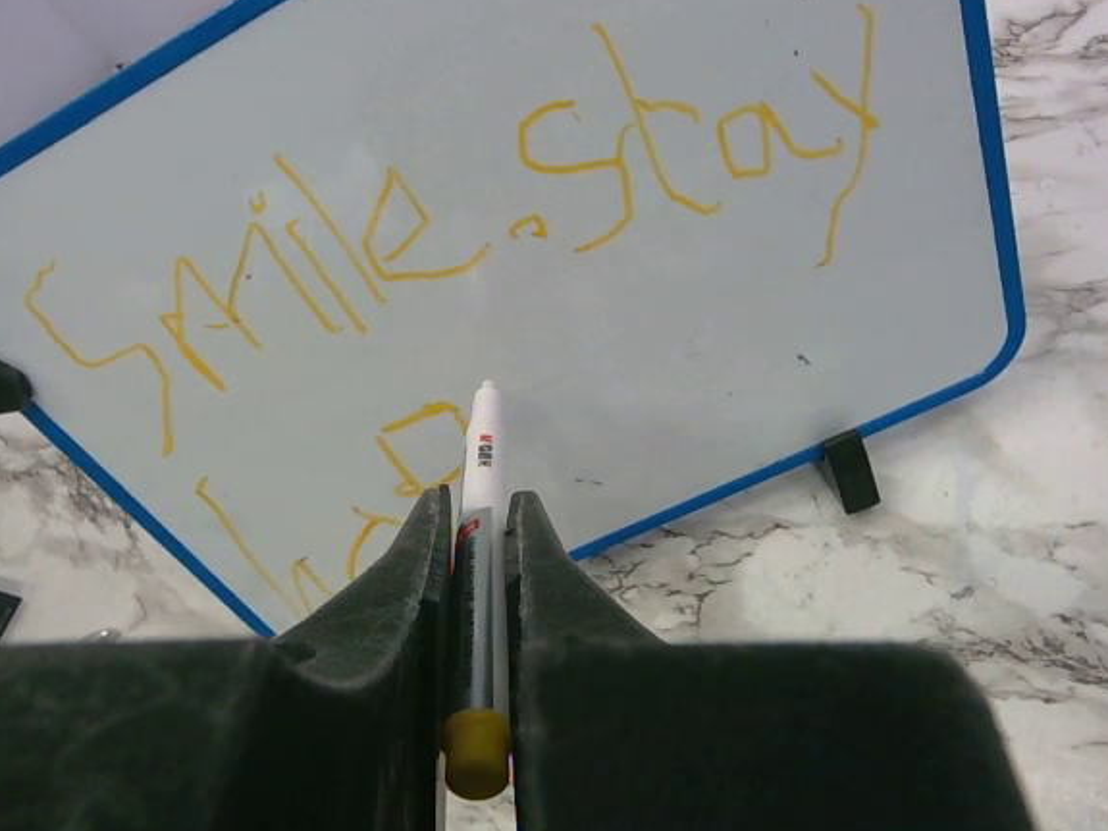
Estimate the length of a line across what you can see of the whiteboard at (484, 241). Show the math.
True size ~ 29.8 cm
Endpoints: (4, 359), (996, 116)
Apparent size = sqrt((996 - 4)**2 + (359 - 116)**2) = 1021 px
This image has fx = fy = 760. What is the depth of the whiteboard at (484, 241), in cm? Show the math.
Distance from the camera = focal length * true size / apparent size = 760 * 29.8 / 1021 = 22.2 cm
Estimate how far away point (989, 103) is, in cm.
20.7
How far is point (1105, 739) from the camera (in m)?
0.219
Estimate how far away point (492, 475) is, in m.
0.164
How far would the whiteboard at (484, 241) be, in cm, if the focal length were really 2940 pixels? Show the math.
Distance from the camera = focal length * true size / apparent size = 2940 * 29.8 / 1021 = 85.8 cm
